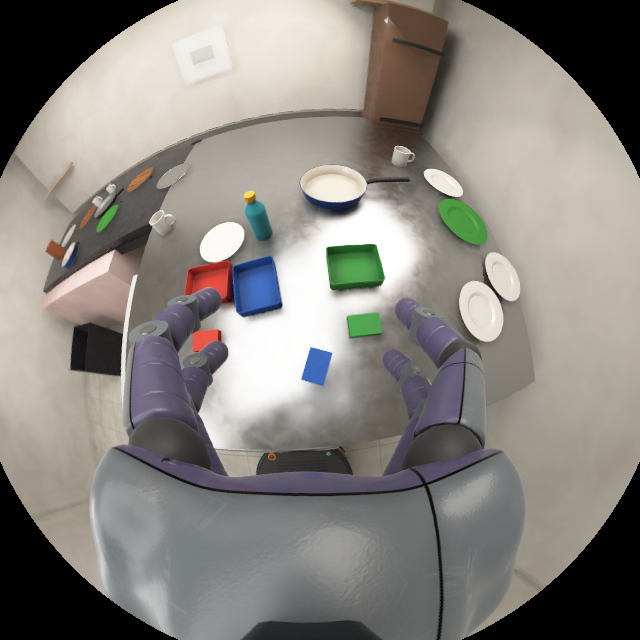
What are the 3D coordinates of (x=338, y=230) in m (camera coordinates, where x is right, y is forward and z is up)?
(0.063, 0.674, 0.306)

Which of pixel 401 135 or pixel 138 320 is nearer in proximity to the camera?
pixel 138 320

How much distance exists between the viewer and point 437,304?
598mm

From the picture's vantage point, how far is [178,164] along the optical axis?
0.888 m

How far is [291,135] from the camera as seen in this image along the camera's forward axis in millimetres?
896

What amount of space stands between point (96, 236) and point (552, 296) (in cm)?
263.8

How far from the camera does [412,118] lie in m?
0.880

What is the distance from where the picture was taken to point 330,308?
59.8cm

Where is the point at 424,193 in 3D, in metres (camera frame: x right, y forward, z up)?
(0.465, 0.741, 0.563)

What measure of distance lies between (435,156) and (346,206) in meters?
0.832

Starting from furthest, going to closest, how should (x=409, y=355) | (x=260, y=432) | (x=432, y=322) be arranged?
1. (x=409, y=355)
2. (x=260, y=432)
3. (x=432, y=322)

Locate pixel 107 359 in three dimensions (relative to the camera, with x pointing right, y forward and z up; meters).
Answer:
(-1.934, 1.194, -0.359)

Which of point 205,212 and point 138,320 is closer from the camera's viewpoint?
point 138,320

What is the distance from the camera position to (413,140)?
0.902 metres

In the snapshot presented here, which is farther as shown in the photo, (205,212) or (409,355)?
(205,212)

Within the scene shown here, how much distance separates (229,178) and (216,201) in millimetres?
168

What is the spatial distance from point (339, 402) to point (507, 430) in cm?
118.6

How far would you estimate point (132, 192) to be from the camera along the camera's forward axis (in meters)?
0.859

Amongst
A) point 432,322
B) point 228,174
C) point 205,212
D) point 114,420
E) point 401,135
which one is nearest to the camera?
point 432,322

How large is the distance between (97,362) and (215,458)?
2152mm

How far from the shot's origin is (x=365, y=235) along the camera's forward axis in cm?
66.8

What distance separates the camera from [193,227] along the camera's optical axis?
704 mm

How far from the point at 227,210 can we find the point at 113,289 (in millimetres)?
1049
